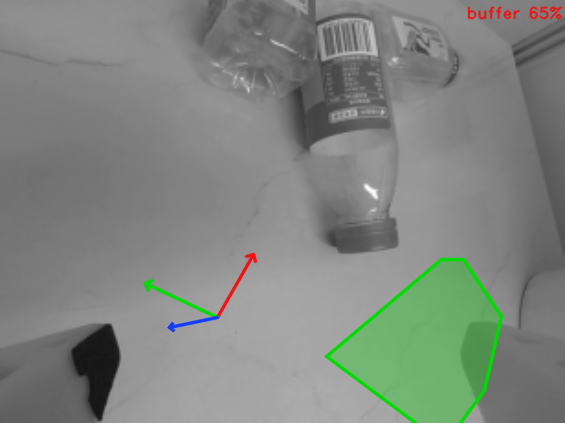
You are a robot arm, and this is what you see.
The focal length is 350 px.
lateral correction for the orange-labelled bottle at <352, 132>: Right
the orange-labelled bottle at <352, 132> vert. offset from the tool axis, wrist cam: Up 2.5 centimetres
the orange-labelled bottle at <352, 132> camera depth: 20.6 centimetres
